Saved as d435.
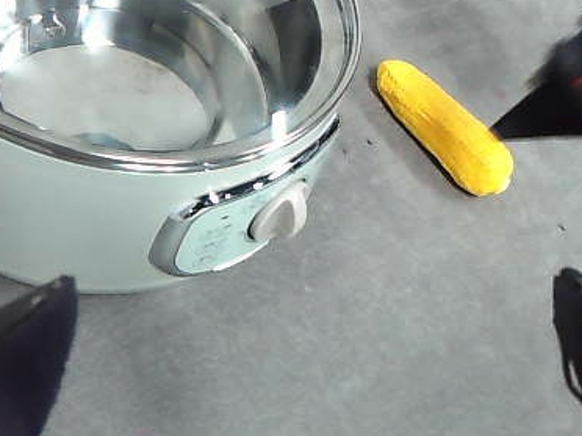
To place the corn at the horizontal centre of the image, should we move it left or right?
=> Left
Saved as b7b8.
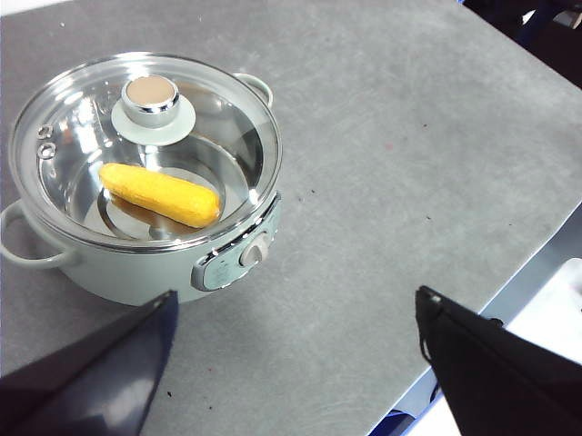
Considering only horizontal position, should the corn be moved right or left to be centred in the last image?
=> Right
